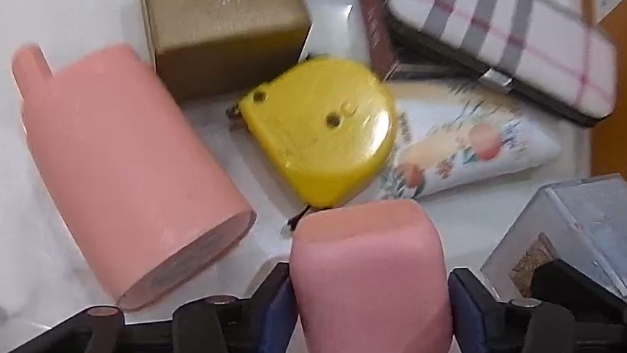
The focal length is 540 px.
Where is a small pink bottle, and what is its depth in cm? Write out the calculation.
Position in the image: (369, 283)
Opposite edges: (301, 329), (450, 307)
Size in the image = √((450 − 301)² + (329 − 307)²) = 151 px
Physical size ≈ 3.7 cm
Distance from the camera = focal length × physical size ÷ size in the image = 540 × 3.7 ÷ 151 = 13.2 cm
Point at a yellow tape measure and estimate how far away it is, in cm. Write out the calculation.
Position in the image: (326, 130)
Opposite edges: (288, 70), (370, 181)
Size in the image = √((370 − 288)² + (181 − 70)²) = 138 px
Physical size ≈ 5.3 cm
Distance from the camera = focal length × physical size ÷ size in the image = 540 × 5.3 ÷ 138 = 20.7 cm
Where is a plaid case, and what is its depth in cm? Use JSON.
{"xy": [508, 43], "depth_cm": 21.4}
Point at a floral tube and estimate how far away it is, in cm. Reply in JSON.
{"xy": [471, 152], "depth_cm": 22.1}
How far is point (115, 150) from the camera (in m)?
0.148
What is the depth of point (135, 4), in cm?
22.4
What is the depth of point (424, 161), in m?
0.218
